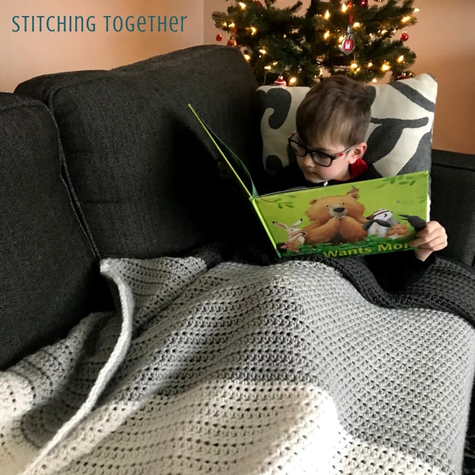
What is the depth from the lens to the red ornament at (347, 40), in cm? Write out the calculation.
Opposite edges: (351, 26), (345, 54)
Physical size across the view ≈ 10.3 cm
Size in the image = √((351 − 345)² + (54 − 26)²) = 29 px
Focal length ≈ 490 px
Depth = focal length × physical size / size in the image = 490 × 10.3 / 29 = 174.0 cm
